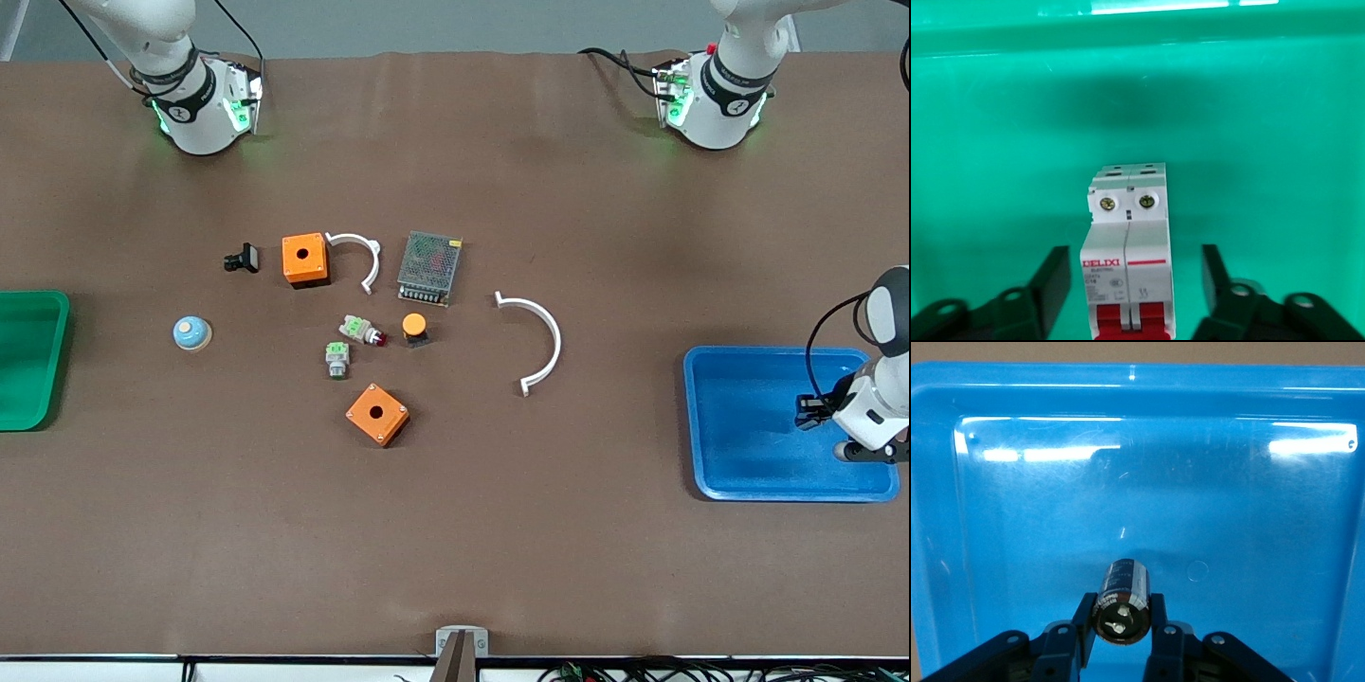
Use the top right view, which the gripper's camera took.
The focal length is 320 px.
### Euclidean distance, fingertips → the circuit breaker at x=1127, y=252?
The fingertips are 40mm from the circuit breaker at x=1127, y=252.

